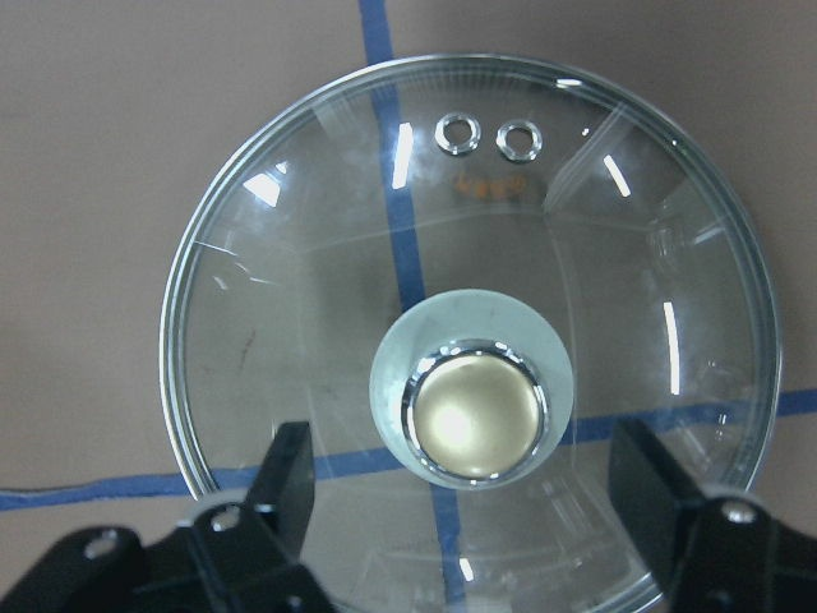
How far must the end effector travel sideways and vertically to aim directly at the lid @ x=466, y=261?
right 0.2 inches / up 1.5 inches
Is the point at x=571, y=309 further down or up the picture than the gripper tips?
up
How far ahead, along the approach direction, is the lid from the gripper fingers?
3.4 inches
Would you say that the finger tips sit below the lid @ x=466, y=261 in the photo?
yes
